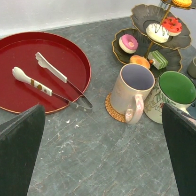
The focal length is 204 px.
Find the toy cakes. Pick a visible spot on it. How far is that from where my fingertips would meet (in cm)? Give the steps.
Where the fingertips would meet: at (102, 109), depth ≈ 14.9 cm
Toy cakes: at (158, 32), depth ≈ 56.2 cm
Forward = object depth − fingertip depth = 56.2 − 14.9 = 41.3 cm
Right of the fingertips ≈ 14.8 cm
Down from the fingertips ≈ -16.1 cm
Total distance = √(forward² + right² + down²) = √(41.3² + 14.8² + (-16.1)²) = 46.7 cm
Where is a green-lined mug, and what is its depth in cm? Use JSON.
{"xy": [175, 90], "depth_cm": 51.3}
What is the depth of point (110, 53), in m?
0.70
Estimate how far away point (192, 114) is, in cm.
60.3
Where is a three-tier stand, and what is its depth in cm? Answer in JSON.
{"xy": [142, 17], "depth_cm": 59.5}
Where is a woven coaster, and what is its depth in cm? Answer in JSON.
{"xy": [112, 111], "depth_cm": 54.5}
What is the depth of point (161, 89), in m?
0.48
